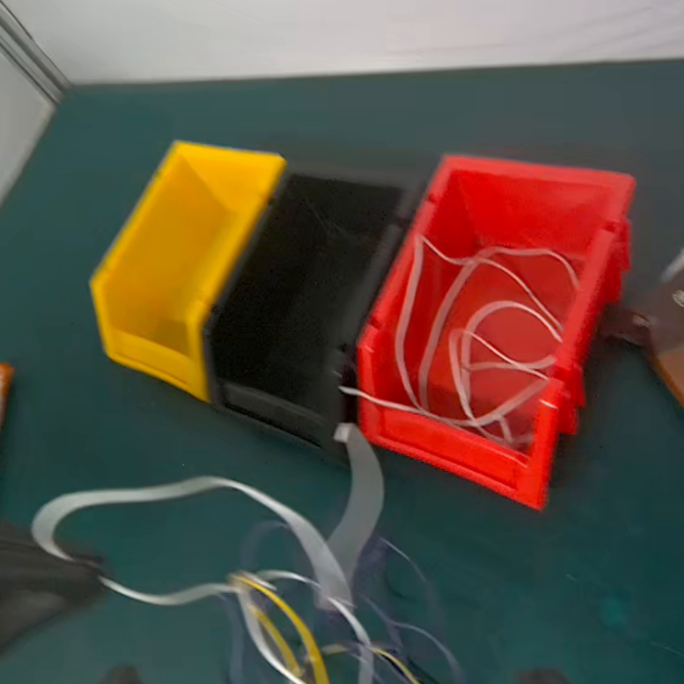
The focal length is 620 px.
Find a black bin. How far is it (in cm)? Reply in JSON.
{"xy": [313, 263], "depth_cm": 52.0}
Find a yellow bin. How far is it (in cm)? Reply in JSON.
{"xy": [179, 243], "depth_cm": 55.0}
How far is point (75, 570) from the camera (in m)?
0.23
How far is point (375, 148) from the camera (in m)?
0.58
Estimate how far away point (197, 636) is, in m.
0.43
